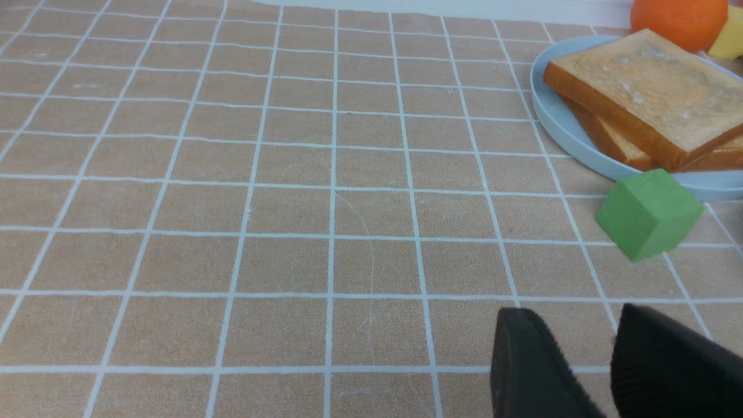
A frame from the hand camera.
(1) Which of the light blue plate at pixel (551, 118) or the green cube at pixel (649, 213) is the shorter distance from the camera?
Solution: green cube
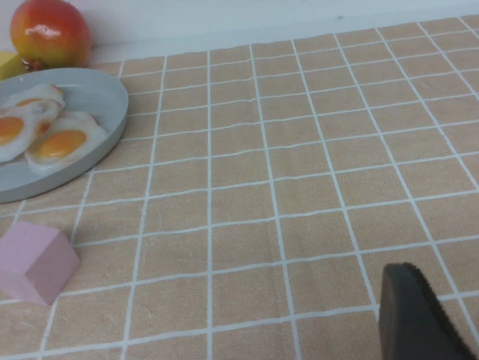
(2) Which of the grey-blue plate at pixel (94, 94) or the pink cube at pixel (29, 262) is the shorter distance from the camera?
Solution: pink cube
